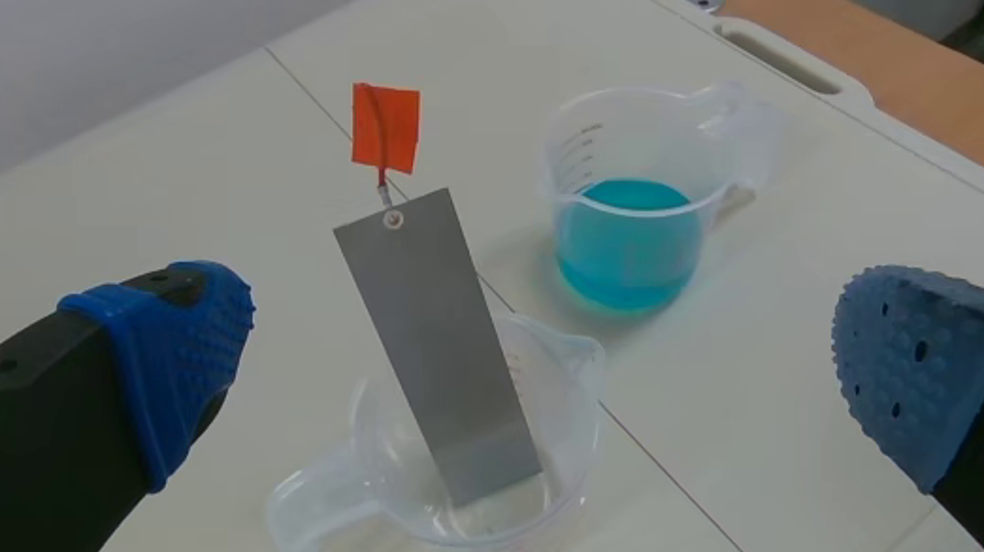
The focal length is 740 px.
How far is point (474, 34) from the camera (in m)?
0.551
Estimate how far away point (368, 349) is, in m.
0.394
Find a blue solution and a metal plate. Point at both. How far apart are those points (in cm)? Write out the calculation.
Blue solution: pixel (623, 260), depth ≈ 36.2 cm
Metal plate: pixel (413, 266), depth ≈ 27.7 cm
Difference across the image ≈ 9.5 cm
Depth difference = 36.2 - 27.7 = 8.5 cm
Total distance = √(difference across the image² + depth difference²) = √(9.5² + 8.5²) = 12.7 cm
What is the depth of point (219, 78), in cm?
55.3
